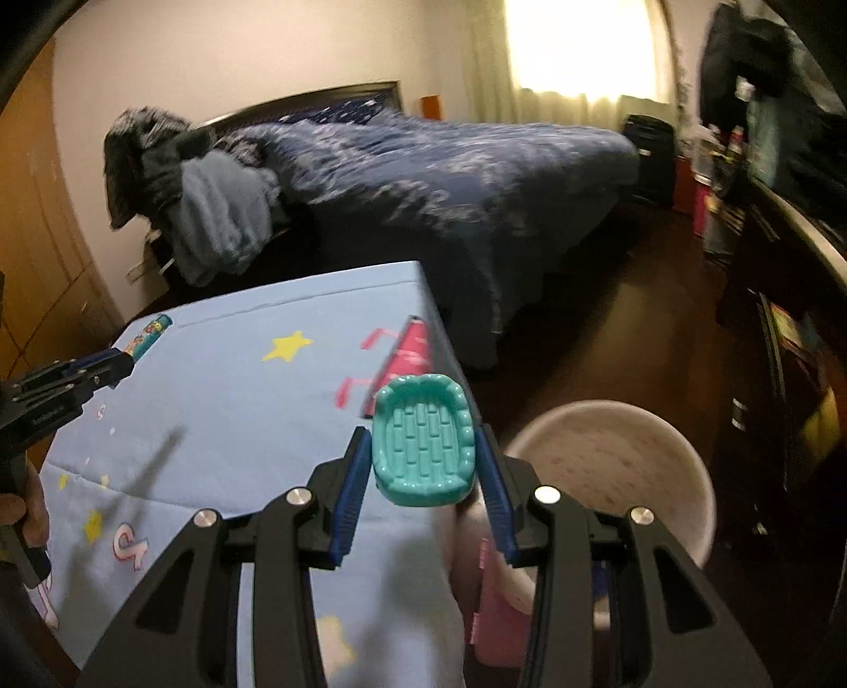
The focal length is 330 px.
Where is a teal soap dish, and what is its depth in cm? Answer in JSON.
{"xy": [424, 454], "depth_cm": 11.3}
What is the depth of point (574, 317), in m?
1.053
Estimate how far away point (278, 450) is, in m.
0.209
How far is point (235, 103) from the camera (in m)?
1.509
